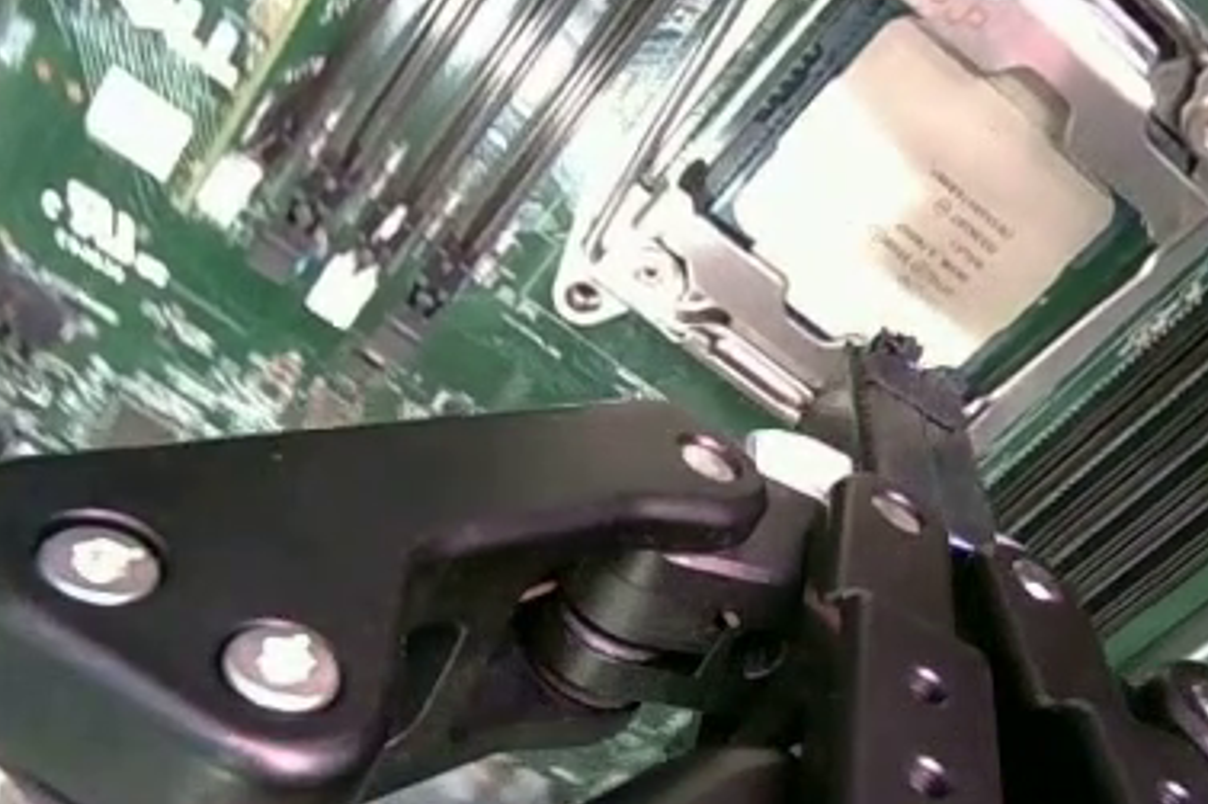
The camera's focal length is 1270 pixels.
**Question:** How broad is the cpu at 930,219, in meters? No need to be exact. Just the number.
**Answer:** 0.04

**Question:** what depth is the cpu at 930,219 at
I need it in meters. No need to be exact. Just the number.
**Answer:** 0.18

